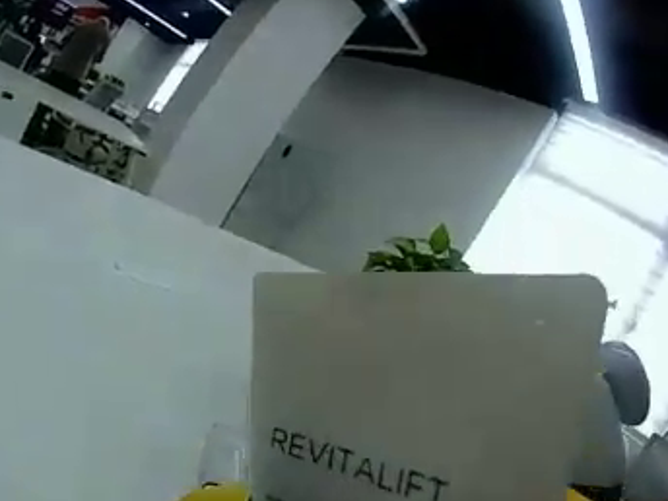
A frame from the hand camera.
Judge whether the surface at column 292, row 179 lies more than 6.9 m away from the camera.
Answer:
No.
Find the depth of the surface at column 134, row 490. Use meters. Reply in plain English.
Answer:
Its depth is about 0.23 m.
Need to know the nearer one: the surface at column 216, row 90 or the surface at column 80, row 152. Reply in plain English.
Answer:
That would be the surface at column 216, row 90.
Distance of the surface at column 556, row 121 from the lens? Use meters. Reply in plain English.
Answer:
Roughly 2.62 m.
